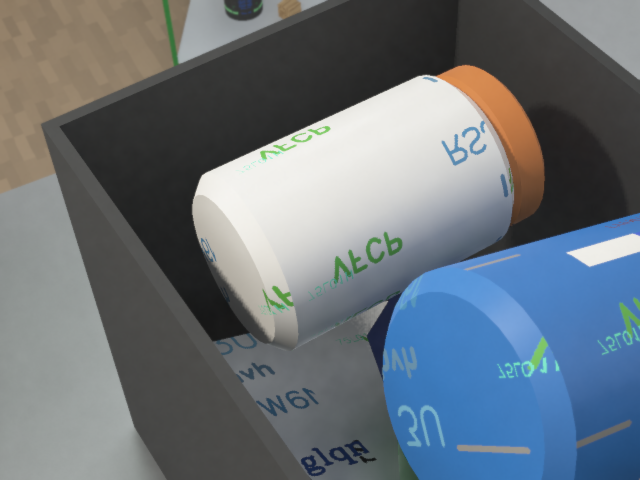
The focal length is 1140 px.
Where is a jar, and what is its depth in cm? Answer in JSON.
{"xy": [367, 203], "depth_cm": 39.9}
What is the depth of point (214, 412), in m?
0.384
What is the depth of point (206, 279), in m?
0.541
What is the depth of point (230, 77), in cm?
46.3
